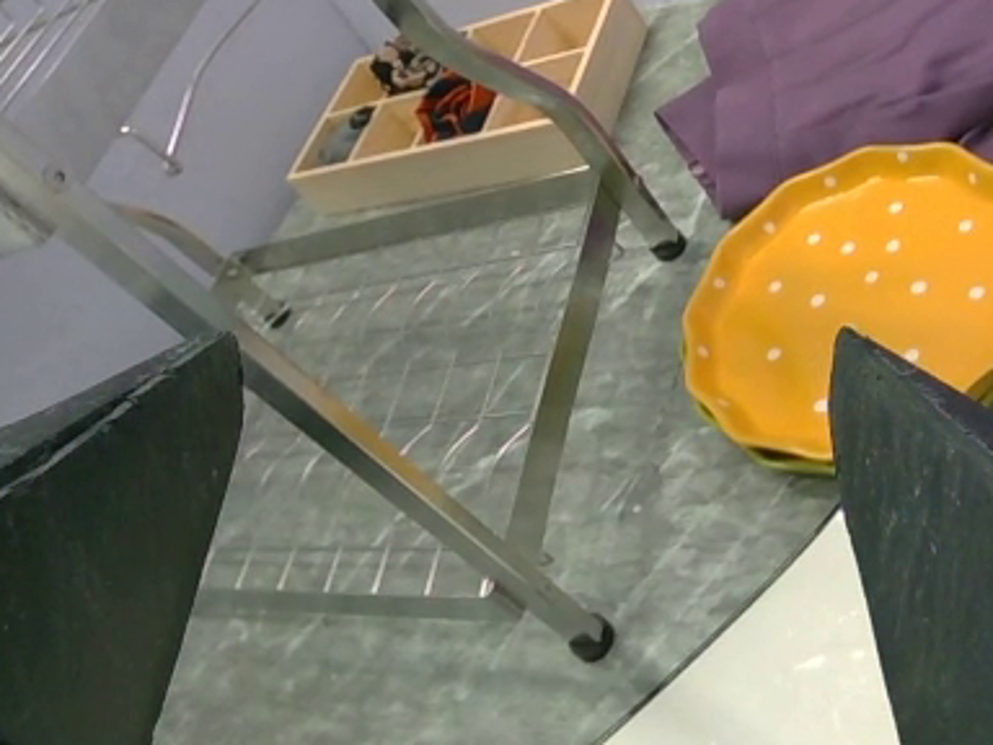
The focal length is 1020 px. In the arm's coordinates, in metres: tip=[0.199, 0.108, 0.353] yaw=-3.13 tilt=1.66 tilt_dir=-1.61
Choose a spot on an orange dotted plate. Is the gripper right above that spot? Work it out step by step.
Orange dotted plate: pixel (911, 247)
Spot straight below the gripper: below the picture
Offset right in the picture ≈ 0.020 m
Offset up in the picture ≈ 0.288 m
Picture right, in the arm's axes = (cos(yaw), sin(yaw)) = (cos(-3.13), sin(-3.13)) = (-1.000, -0.012)
Picture up, in the arm's axes = (-sin(yaw), cos(yaw)) = (0.012, -1.000)
Move = offset right × picture right + offset up × picture up = 0.020 × (-1.000, -0.012) + 0.288 × (0.012, -1.000) = (-0.017, -0.288) m
Target = tip + move = (0.199, 0.108) + (-0.017, -0.288) = (0.182, -0.180) m
Length of the move = √((-0.017)² + (-0.288)²) = 0.289 m
Lined up (within 0.02 m)? 0.289 ≥ 0.02, so no
